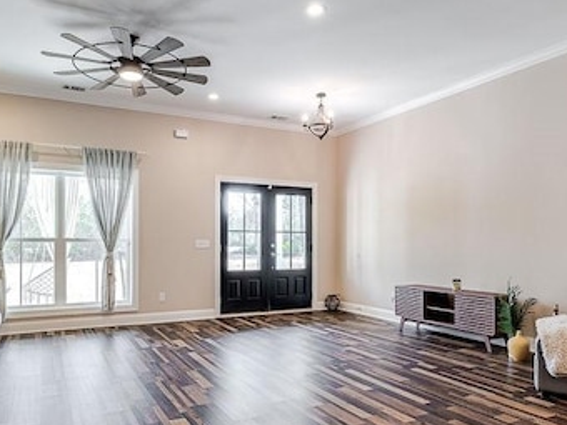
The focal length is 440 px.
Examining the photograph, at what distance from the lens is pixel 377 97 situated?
257 inches

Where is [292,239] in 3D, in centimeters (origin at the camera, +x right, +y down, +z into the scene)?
(15, 51, 784)

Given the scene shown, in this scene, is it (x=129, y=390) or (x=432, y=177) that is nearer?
(x=129, y=390)

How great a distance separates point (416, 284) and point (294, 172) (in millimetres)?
2873

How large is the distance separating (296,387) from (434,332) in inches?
119

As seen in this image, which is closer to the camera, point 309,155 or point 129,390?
point 129,390

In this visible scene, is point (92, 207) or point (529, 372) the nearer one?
point (529, 372)

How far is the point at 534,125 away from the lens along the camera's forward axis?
510 centimetres

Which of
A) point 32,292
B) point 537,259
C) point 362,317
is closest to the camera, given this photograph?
point 537,259

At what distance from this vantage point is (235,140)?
7.40 m

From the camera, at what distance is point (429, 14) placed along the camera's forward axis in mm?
4229

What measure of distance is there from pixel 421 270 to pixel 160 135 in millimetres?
4333

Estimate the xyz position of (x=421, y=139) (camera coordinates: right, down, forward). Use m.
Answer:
(1.95, -1.01, 6.51)

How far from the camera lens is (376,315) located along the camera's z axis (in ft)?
23.2

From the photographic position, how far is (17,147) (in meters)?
5.77

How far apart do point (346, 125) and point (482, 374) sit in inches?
196

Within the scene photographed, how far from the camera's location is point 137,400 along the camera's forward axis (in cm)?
322

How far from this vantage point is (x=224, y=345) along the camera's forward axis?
5057 millimetres

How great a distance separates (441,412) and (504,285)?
267cm

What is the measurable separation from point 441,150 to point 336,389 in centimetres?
385

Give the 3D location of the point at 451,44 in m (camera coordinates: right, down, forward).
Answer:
(1.72, -1.71, 4.85)

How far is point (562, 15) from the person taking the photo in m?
4.32

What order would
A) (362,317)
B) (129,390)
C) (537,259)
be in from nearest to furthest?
(129,390) < (537,259) < (362,317)
